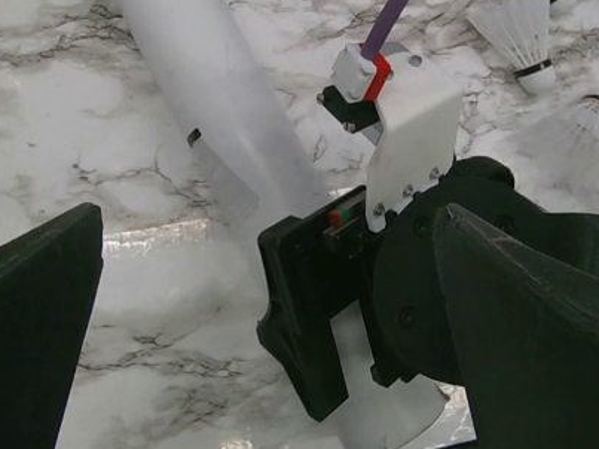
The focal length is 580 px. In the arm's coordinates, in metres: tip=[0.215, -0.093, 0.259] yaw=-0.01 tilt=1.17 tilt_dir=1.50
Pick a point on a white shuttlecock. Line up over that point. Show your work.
White shuttlecock: at (516, 27)
Spot straight below the gripper: (230, 275)
Offset right in the image ≈ 0.201 m
Offset up in the image ≈ 0.177 m
Image right, in the arm's axes = (cos(yaw), sin(yaw)) = (cos(-0.01), sin(-0.01)) = (1.000, -0.010)
Image up, in the arm's axes = (-sin(yaw), cos(yaw)) = (0.010, 1.000)
Move = offset right × image right + offset up × image up = 0.201 × (1.000, -0.010) + 0.177 × (0.010, 1.000) = (0.203, 0.175) m
Goal = tip + move = (0.215, -0.093) + (0.203, 0.175) = (0.418, 0.082) m
Distance to move = √(0.203² + 0.175²) = 0.268 m
Lined up before the move (within 0.02 m)? 0.268 ≥ 0.02, so no
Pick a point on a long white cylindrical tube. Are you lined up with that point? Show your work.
Long white cylindrical tube: at (219, 94)
Spot straight below the gripper: (230, 275)
Offset right in the image ≈ -0.012 m
Offset up in the image ≈ 0.103 m
Image right, in the arm's axes = (cos(yaw), sin(yaw)) = (cos(-0.01), sin(-0.01)) = (1.000, -0.010)
Image up, in the arm's axes = (-sin(yaw), cos(yaw)) = (0.010, 1.000)
Move = offset right × image right + offset up × image up = -0.012 × (1.000, -0.010) + 0.103 × (0.010, 1.000) = (-0.011, 0.103) m
Goal = tip + move = (0.215, -0.093) + (-0.011, 0.103) = (0.204, 0.010) m
Distance to move = √((-0.011)² + 0.103²) = 0.104 m
Lined up (within 0.02 m)? 0.104 ≥ 0.02, so no
